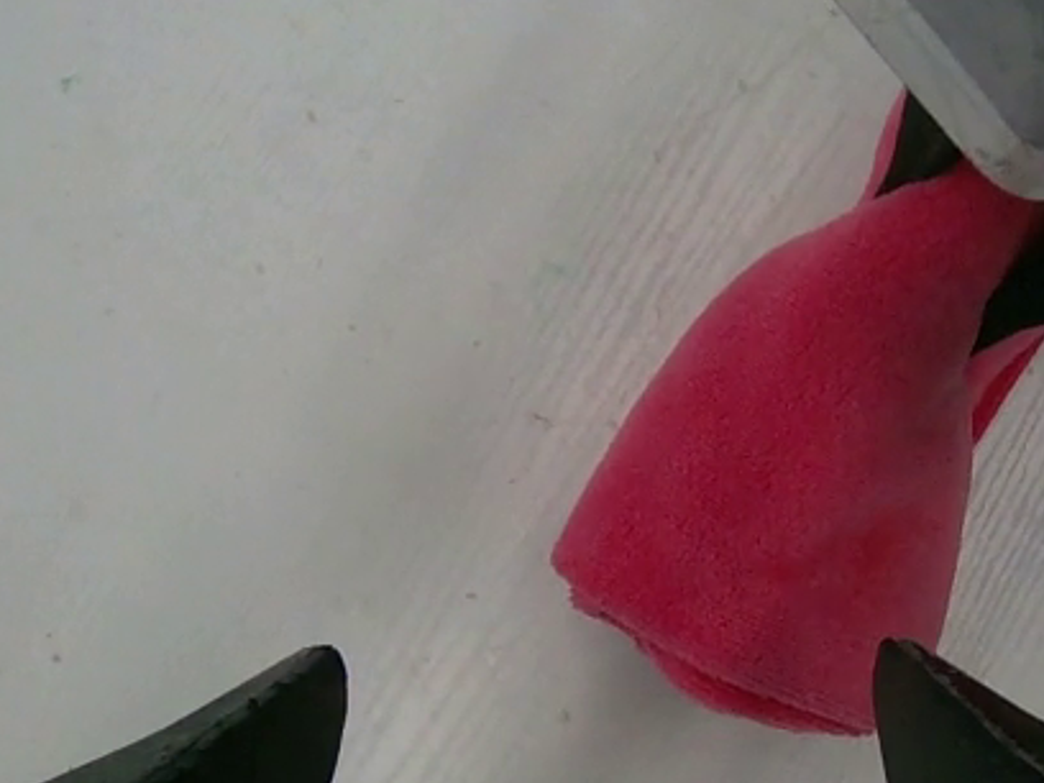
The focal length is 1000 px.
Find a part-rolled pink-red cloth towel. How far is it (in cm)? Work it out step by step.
Pixel: (766, 523)
Endpoints: (690, 331), (963, 520)
Span in the image = sqrt((963 - 690)^2 + (520 - 331)^2) = 332 px
Actual span: about 7.0 cm
Distance from the camera = focal length * actual span / span in the image = 1000 * 7.0 / 332 = 21.1 cm
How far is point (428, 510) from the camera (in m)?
0.265
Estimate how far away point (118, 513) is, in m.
0.268
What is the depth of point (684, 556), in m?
0.198
